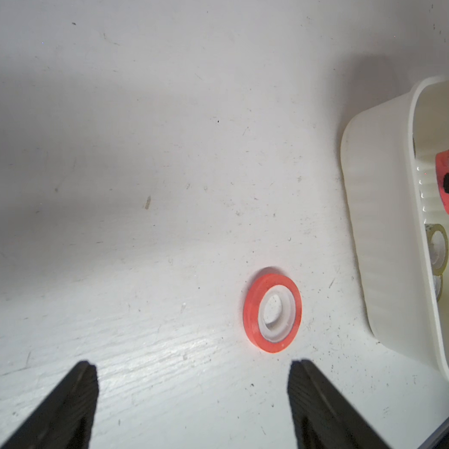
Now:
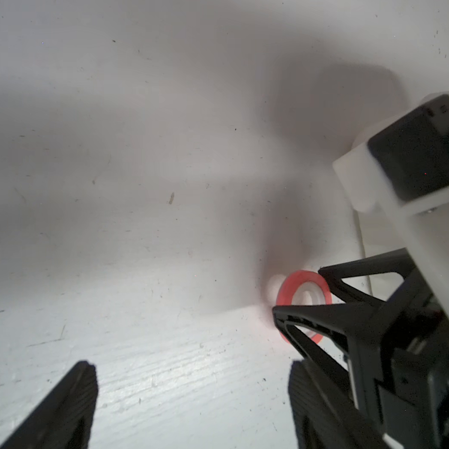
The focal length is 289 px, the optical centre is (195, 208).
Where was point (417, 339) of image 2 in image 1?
moved
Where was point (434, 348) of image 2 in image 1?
moved
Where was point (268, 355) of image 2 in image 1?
[256, 360]
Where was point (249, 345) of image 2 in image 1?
[236, 352]
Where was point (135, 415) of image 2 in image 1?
[114, 438]
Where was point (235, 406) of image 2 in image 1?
[222, 415]
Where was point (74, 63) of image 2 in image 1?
[26, 51]
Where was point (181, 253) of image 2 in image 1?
[160, 262]
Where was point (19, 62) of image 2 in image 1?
out of view
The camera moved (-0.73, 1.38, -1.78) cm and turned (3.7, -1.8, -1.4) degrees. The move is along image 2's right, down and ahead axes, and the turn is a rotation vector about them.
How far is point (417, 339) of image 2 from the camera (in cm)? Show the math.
Same point in image 1: it moved, so can't triangulate
Estimated depth ≈ 13.7 cm
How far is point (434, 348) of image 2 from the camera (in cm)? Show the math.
Same point in image 1: it moved, so can't triangulate
Estimated depth ≈ 12.7 cm
